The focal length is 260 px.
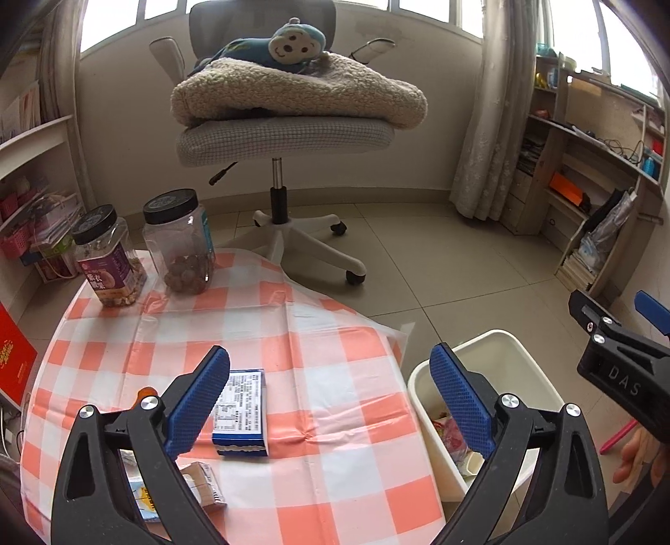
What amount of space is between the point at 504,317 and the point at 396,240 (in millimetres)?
538

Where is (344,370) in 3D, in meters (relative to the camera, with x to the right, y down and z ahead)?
(0.018, 0.116, 0.309)

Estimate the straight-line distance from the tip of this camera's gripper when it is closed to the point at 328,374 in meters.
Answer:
0.191

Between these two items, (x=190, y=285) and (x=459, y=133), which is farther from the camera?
(x=459, y=133)

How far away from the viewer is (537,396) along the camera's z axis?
0.281 metres

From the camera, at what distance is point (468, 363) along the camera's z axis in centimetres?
35.7

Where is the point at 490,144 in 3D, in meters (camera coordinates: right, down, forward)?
(0.768, -0.637, 0.933)

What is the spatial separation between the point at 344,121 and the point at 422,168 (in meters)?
1.013

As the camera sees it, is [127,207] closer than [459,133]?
Yes

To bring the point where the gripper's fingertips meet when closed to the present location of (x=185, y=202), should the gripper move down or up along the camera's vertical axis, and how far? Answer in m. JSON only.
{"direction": "up", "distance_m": 0.145}

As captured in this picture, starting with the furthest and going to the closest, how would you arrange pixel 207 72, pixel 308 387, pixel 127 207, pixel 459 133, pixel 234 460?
pixel 459 133
pixel 127 207
pixel 207 72
pixel 308 387
pixel 234 460

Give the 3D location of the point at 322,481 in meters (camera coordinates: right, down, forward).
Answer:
(-0.008, 0.205, 0.201)

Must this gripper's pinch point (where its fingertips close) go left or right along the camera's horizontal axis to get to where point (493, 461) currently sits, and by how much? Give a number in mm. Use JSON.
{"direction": "right", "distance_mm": 41}

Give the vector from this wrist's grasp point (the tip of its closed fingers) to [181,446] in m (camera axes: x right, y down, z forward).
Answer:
(-0.046, 0.017, -0.073)

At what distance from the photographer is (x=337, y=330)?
1.172 feet

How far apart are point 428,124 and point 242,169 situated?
0.971 m

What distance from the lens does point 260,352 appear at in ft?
1.061

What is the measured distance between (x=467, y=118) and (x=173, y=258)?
1.529 m

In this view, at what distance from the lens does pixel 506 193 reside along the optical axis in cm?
112.6

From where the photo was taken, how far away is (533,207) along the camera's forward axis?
43.55 inches

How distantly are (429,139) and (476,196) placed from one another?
39.2 centimetres

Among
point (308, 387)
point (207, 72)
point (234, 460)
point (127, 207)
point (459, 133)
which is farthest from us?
point (459, 133)

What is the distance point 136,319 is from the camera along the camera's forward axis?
1.116 feet

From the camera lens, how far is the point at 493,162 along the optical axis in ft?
3.287

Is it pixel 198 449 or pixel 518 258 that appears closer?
pixel 198 449

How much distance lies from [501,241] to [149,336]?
1.461 m

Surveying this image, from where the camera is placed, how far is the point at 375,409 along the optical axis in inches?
10.58
